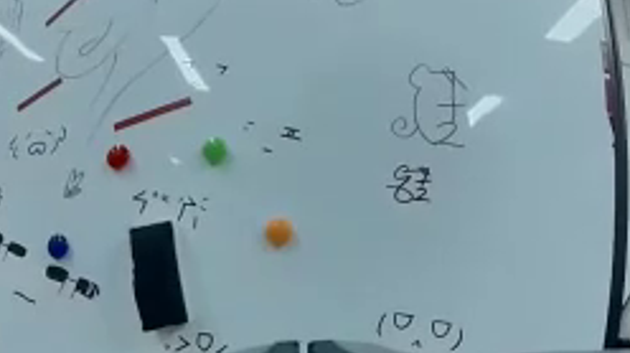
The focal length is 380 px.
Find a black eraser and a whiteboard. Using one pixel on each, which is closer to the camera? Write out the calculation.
Black eraser: at (158, 293), depth: about 37.8 cm
Whiteboard: at (395, 77), depth: about 45.8 cm
Compare the depths: 37.8 < 45.8
Answer: black eraser
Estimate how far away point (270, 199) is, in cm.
42.8
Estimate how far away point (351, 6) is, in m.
0.49
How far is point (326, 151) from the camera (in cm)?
43.8
